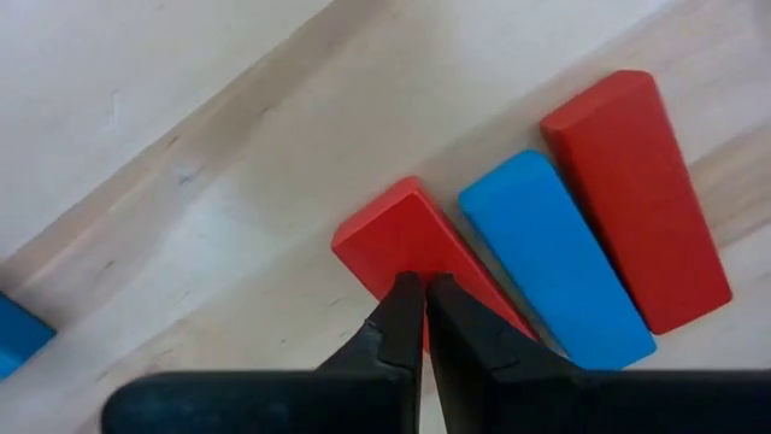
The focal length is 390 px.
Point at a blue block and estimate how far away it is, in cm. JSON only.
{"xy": [518, 206], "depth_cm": 9.8}
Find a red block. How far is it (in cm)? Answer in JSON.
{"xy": [608, 134], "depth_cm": 9.3}
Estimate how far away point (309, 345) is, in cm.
13.4
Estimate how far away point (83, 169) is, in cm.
10.8
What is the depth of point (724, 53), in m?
0.099
